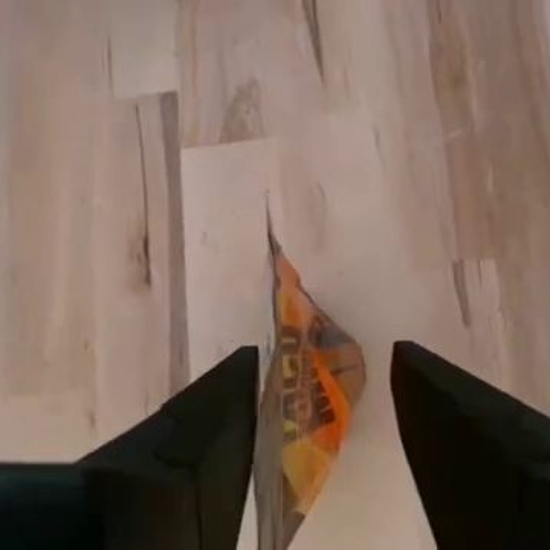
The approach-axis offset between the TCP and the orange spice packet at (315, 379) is 4 centimetres.
